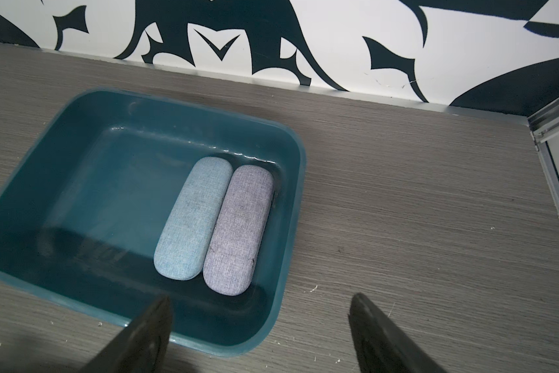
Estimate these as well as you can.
Operator: Please report the distance between the fingertips and the teal storage box at (71, 224). Give it in inches. Round it. Return JSON.
Robot: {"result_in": 14}
Operator: The light blue case at (187, 232): left or right of the hand? Return JSON.
Robot: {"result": "left"}
